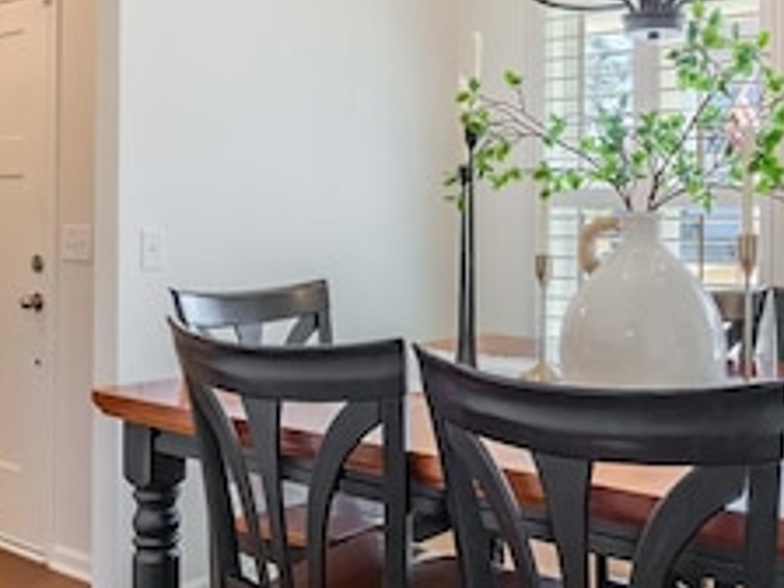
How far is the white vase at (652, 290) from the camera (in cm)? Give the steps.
Endpoints: (642, 213), (642, 389)
Real size ≈ 29.6 cm
Apparent size = 389 - 213 = 176 px
Focal length ≈ 1080 px
Depth = focal length · real size / apparent size = 1080 · 29.6 / 176 = 181.6 cm
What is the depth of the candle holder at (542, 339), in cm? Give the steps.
Endpoints: (542, 252), (542, 381)
Real size ≈ 26.7 cm
Apparent size = 381 - 252 = 129 px
Depth = focal length · real size / apparent size = 1080 · 26.7 / 129 = 223.5 cm
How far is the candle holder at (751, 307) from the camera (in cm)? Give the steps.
Endpoints: (750, 230), (752, 374)
Real size ≈ 26.6 cm
Apparent size = √((752 - 750)² + (374 - 230)²) = 144 px
Depth = focal length · real size / apparent size = 1080 · 26.6 / 144 = 199.5 cm
